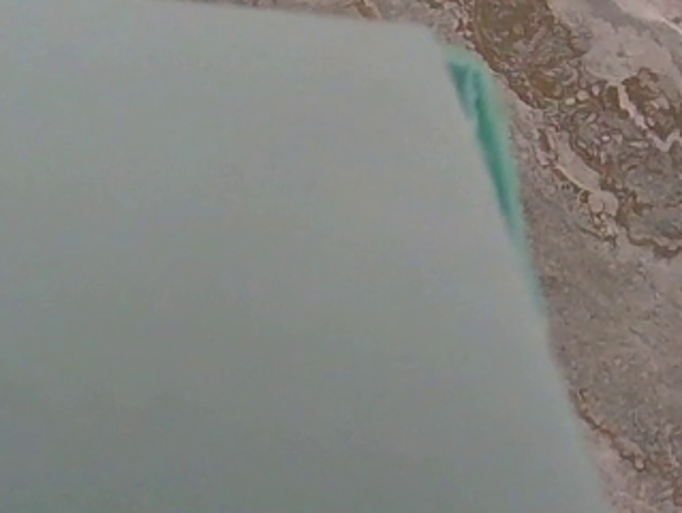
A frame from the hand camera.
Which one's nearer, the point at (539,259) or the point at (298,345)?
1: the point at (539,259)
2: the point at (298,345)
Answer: 2
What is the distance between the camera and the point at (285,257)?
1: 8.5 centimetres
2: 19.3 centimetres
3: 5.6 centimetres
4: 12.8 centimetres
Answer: 1
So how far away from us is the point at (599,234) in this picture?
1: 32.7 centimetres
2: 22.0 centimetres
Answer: 2
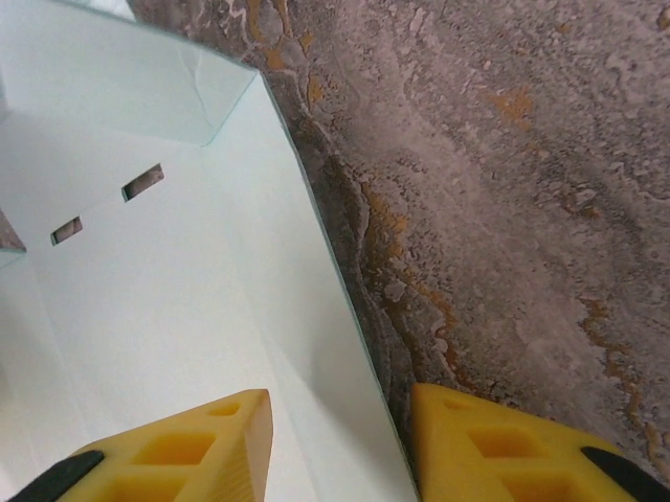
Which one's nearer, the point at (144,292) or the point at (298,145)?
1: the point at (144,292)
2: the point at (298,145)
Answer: 2
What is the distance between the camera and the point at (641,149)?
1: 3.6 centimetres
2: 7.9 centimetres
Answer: 2
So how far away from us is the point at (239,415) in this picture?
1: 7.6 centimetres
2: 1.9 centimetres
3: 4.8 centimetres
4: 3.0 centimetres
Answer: 1
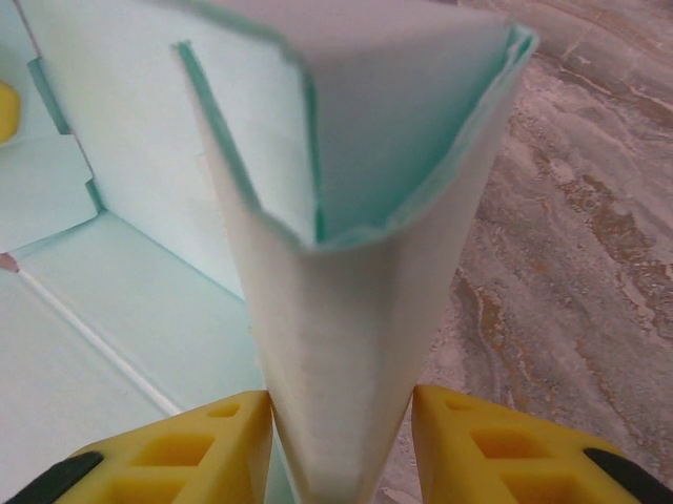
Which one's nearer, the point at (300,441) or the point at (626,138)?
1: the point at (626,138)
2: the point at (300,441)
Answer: 2
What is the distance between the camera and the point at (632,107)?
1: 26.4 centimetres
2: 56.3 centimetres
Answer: 1
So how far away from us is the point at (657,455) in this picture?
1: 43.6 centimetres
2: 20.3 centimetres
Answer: 2
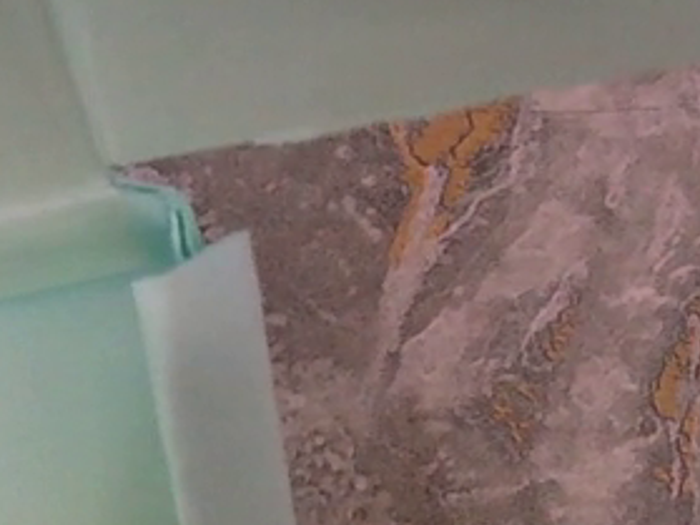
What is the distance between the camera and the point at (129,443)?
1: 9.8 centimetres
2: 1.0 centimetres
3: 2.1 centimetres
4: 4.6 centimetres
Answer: 1
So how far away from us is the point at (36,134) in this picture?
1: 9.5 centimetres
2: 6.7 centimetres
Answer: 1
